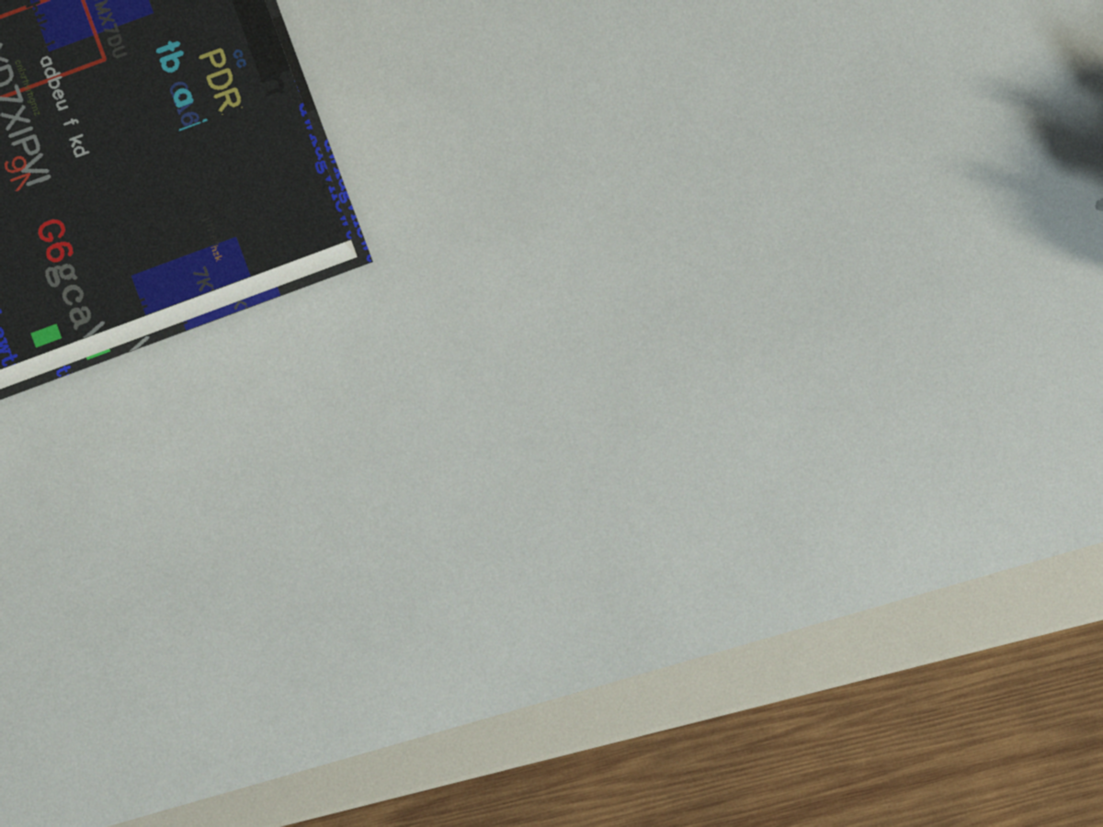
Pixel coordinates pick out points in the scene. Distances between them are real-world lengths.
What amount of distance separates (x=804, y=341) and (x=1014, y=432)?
0.114ft

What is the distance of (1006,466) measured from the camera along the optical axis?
352mm

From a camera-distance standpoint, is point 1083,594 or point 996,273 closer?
point 996,273

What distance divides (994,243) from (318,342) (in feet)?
0.342

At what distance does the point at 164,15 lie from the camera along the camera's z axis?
31.8 centimetres

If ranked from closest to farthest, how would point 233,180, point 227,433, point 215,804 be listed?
1. point 233,180
2. point 227,433
3. point 215,804

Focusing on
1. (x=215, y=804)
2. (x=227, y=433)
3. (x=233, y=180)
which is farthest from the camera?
(x=215, y=804)

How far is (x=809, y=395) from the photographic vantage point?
35.3 centimetres

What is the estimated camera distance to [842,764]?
5.802ft

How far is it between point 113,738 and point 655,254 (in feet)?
0.363

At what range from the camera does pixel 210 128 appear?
0.318 metres

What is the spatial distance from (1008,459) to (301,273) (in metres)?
0.111

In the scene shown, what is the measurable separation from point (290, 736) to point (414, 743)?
1.832 ft

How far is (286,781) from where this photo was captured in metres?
0.904

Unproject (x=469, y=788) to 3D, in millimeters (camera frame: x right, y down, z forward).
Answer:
(-63, 287, 1768)

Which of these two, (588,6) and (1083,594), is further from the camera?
(1083,594)

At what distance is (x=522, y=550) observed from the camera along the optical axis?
0.352 meters

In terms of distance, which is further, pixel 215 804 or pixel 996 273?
pixel 215 804

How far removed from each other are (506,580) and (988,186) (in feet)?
0.312

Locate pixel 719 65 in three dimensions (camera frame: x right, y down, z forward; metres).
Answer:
(0.026, -0.053, 0.354)

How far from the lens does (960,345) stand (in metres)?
0.353

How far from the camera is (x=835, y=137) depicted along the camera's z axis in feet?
1.161

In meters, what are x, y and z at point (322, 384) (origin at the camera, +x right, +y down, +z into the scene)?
(-0.035, -0.004, 0.353)
